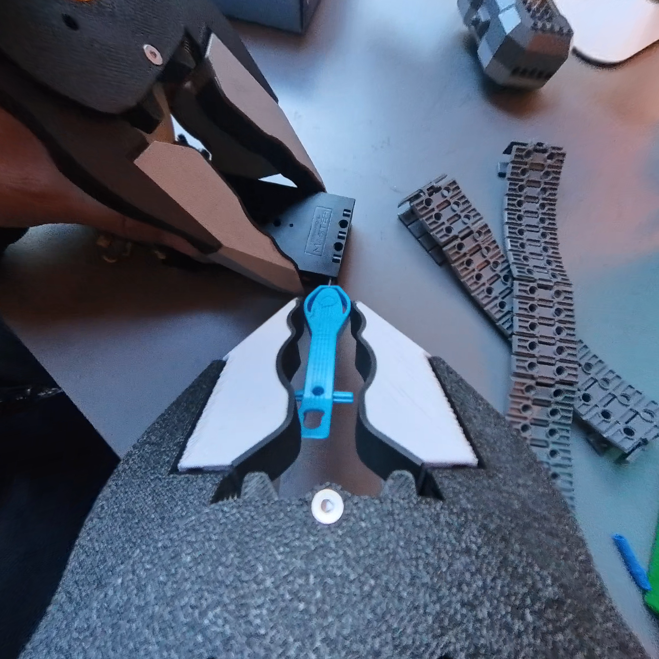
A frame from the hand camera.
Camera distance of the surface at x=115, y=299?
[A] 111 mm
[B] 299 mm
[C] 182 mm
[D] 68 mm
[C]
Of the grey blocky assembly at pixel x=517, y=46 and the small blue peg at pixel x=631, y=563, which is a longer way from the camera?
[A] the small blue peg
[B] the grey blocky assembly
[B]
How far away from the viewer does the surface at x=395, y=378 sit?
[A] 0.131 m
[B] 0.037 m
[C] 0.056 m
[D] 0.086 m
[D]
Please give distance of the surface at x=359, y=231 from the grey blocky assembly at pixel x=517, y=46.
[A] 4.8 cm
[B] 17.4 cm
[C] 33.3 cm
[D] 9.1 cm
[B]
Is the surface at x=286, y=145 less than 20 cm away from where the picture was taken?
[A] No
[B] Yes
[B]
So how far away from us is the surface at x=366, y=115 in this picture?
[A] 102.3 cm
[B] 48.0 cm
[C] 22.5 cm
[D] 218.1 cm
[C]
